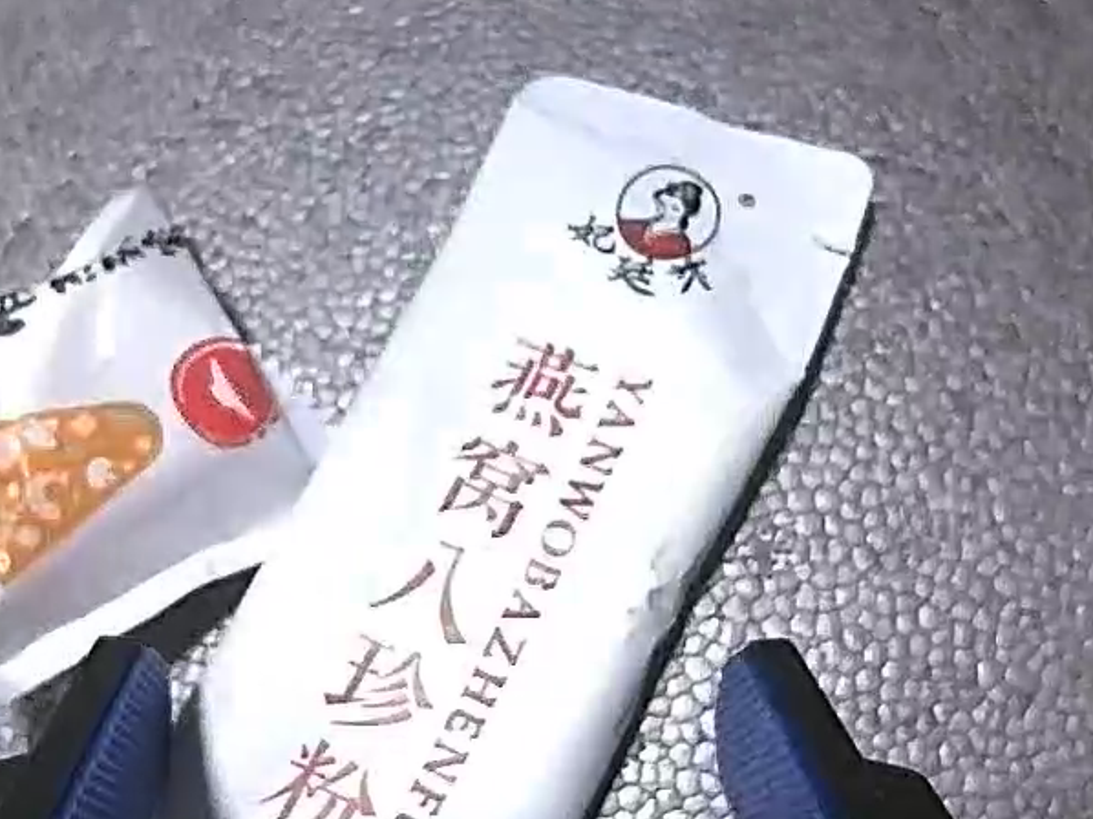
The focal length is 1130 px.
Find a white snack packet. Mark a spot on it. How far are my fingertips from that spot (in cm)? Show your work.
Where the fingertips would meet: at (436, 691), depth ≈ 12.9 cm
White snack packet: at (655, 308), depth ≈ 13.0 cm
Ahead = object depth − fingertip depth = 13.0 − 12.9 = 0.1 cm
Right of the fingertips ≈ 2.5 cm
Down from the fingertips ≈ -4.5 cm
Straight-line distance = √(ahead² + right² + down²) = √(0.1² + 2.5² + (-4.5)²) = 5.1 cm
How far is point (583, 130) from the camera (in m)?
0.14
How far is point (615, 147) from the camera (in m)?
0.14
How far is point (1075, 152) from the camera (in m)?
0.14
